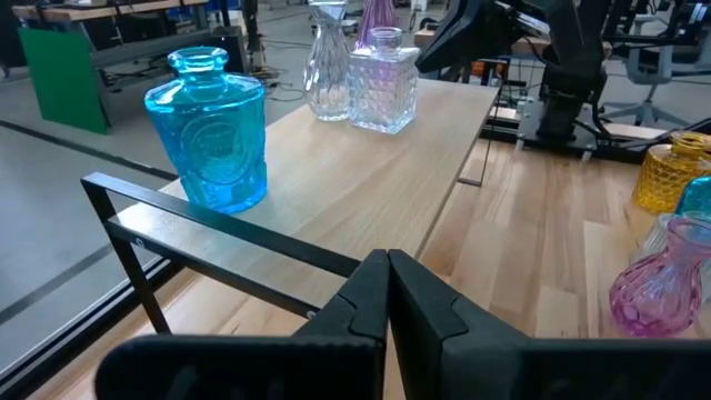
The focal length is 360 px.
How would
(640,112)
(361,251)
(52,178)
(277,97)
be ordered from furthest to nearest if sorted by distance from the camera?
(277,97) → (640,112) → (52,178) → (361,251)

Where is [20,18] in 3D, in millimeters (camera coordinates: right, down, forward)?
(-2516, -1378, 2669)

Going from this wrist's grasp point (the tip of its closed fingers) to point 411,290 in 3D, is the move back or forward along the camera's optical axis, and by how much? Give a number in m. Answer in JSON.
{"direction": "back", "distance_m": 0.032}

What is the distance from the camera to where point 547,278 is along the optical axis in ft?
1.27

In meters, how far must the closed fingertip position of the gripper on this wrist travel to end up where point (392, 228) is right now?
0.12

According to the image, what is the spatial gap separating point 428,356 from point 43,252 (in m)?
2.19

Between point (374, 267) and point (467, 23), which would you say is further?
point (467, 23)

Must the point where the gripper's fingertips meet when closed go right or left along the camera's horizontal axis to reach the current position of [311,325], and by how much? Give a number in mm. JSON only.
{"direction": "left", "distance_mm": 18}

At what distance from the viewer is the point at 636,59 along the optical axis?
96.32 inches

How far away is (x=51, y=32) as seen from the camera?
2.53 metres

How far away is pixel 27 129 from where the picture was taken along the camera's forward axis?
9.293 feet

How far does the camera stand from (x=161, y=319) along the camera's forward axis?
0.31 meters

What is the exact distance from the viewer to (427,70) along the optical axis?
33.5cm

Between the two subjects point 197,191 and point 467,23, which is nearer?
point 197,191

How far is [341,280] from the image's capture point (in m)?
0.19

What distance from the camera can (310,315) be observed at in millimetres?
176

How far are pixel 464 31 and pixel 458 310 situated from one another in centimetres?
29.8

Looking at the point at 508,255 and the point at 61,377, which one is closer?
the point at 61,377

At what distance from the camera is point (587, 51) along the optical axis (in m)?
0.53

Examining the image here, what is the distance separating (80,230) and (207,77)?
2.07 metres

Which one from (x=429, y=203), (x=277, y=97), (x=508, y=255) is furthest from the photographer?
(x=277, y=97)

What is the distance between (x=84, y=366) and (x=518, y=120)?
0.75m

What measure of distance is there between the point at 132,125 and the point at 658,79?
3.90 m

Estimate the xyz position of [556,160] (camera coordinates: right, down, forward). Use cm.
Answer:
(33.7, -7.2, 60.8)

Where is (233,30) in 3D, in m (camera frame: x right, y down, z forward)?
(-1.130, -1.574, 3.261)

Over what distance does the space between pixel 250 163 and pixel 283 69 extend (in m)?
4.35

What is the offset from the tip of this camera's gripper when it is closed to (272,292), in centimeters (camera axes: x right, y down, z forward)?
(-5.4, 2.8, 7.8)
